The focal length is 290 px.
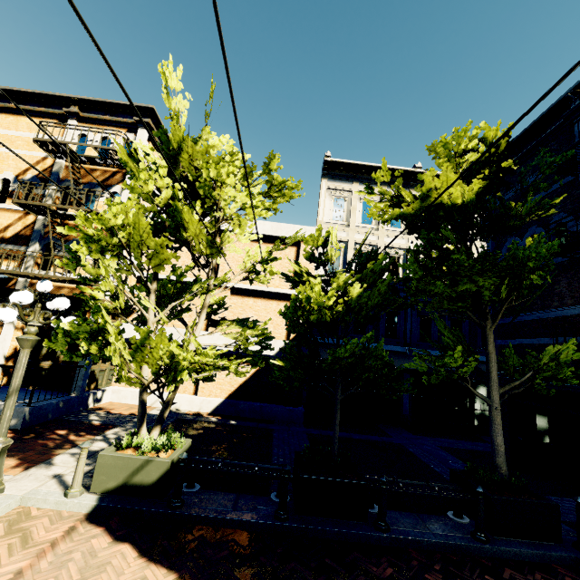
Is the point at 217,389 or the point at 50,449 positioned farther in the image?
the point at 217,389

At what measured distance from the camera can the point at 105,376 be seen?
12.3 m

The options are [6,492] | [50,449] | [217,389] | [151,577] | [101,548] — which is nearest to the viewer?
[151,577]

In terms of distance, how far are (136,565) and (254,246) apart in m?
12.0

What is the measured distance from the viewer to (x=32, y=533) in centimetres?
430

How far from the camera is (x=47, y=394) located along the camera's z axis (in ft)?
32.6

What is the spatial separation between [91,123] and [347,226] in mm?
12779

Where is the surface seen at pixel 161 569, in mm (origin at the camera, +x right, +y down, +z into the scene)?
(-1731, 3773, 3914)

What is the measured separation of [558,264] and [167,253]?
11.4 metres

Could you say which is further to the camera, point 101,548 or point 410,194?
point 410,194

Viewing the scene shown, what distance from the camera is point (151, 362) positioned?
576cm

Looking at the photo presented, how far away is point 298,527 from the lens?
16.4 feet

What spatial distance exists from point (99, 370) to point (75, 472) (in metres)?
7.67

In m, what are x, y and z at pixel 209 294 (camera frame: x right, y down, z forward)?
(-1.93, 0.12, 6.96)

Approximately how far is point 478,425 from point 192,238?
51.4 feet

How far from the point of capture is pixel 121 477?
524 cm

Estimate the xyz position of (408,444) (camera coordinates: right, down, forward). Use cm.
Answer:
(445, 581, 1091)

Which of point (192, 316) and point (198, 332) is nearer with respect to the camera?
point (198, 332)

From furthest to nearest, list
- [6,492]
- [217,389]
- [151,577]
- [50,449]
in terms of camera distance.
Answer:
1. [217,389]
2. [50,449]
3. [6,492]
4. [151,577]

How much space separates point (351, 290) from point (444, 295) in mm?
2165

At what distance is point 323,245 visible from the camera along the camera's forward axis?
23.1ft

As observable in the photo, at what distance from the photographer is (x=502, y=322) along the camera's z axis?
11203mm

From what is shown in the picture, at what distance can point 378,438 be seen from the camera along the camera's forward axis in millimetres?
11305
